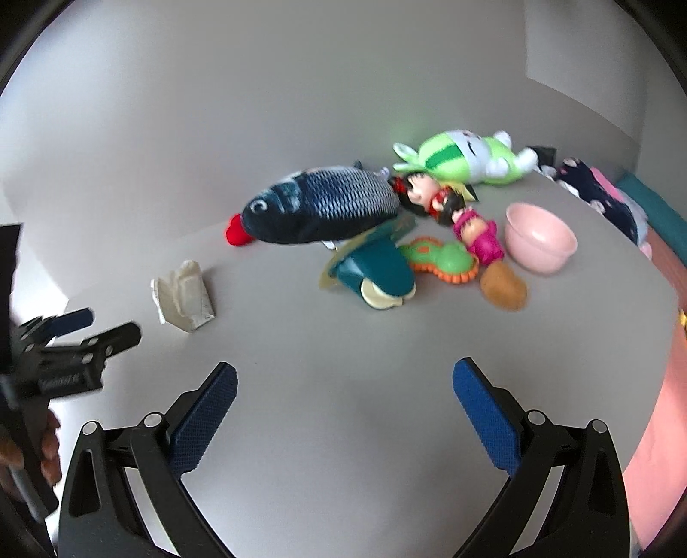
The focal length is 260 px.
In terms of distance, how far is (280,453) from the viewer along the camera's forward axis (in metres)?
0.14

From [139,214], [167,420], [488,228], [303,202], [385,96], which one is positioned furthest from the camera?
[385,96]

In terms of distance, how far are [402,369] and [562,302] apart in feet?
0.62

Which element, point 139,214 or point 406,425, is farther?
point 139,214

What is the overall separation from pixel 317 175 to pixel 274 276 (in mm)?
104

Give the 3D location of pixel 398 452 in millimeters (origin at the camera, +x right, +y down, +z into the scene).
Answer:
(32, 96, 133)

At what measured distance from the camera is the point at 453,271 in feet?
0.61

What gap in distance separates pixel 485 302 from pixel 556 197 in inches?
14.95

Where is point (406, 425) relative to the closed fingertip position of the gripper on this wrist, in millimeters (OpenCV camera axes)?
(38, 47, 15)

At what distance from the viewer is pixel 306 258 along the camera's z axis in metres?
0.26

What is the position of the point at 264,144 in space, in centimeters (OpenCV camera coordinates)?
(-10.0, -18.4, 28.7)

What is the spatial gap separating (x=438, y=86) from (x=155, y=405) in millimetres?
530

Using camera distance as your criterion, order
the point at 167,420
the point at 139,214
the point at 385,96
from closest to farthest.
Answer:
the point at 167,420 → the point at 139,214 → the point at 385,96

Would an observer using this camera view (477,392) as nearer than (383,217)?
Yes

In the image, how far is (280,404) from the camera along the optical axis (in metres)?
0.16

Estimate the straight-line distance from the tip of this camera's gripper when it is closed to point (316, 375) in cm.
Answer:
5.3

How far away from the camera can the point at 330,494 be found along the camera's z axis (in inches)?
4.65

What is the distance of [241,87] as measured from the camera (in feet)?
0.73

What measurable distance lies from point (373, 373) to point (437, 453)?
0.228ft

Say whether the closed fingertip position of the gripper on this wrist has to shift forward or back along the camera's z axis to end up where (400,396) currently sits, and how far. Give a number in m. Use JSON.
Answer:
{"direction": "forward", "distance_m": 0.028}

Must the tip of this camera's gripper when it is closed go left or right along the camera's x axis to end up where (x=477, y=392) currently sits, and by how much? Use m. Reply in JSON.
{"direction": "right", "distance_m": 0.048}

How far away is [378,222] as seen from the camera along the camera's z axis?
0.21 meters

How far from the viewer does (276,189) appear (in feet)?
0.57

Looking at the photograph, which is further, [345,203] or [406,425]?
[345,203]

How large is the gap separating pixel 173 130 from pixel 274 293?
0.24 meters

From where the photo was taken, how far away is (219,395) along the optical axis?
0.09 metres

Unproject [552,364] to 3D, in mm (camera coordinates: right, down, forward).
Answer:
(172, 61, 159)
